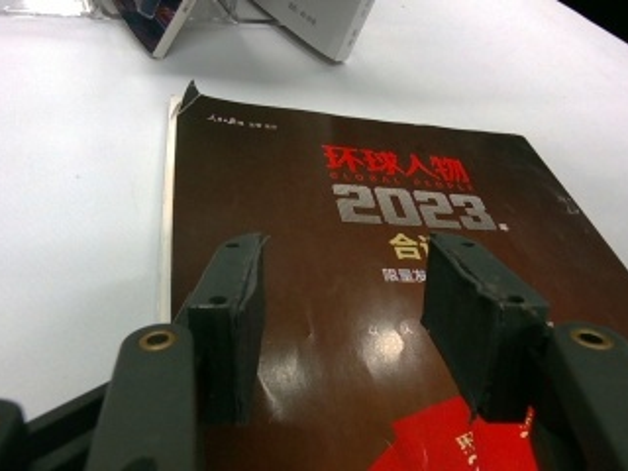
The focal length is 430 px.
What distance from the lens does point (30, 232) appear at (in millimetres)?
142

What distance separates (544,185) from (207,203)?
0.19 meters

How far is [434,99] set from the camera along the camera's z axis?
283 millimetres

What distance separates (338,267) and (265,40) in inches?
7.36

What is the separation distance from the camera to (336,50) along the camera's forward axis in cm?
26.9

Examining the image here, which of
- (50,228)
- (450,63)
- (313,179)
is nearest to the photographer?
(50,228)

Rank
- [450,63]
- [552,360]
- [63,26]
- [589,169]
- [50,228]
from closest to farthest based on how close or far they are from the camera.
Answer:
[552,360] → [50,228] → [63,26] → [589,169] → [450,63]

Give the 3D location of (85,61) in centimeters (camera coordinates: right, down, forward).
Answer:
(-11.6, -8.8, 21.3)

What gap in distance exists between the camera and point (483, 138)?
0.847ft

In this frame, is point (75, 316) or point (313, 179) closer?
point (75, 316)

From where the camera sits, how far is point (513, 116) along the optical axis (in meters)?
0.29

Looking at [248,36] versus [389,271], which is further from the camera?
[248,36]

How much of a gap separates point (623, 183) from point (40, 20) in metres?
0.36

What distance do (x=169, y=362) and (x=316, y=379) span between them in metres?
0.07

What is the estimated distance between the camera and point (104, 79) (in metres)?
0.21

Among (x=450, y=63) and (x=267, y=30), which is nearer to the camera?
(x=267, y=30)

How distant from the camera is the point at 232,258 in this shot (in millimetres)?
88

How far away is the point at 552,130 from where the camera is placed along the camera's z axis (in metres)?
0.30

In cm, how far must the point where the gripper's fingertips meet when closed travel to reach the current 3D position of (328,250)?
5.1

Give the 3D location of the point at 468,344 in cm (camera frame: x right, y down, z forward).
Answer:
(3.0, 2.1, 8.2)

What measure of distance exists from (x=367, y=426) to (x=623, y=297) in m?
0.14

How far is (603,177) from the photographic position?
0.883ft

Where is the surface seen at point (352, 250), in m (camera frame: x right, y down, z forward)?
(0.015, 0.006, 0.168)

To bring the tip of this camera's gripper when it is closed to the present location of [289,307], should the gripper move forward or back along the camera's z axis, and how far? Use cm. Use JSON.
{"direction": "forward", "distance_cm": 3.0}

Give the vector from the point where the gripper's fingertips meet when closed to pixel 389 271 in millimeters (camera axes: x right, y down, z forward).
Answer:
(20, 6, 52)

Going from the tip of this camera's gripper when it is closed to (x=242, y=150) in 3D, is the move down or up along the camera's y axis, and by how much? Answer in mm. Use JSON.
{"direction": "up", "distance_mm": 46}

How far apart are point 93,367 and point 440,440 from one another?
0.10 metres
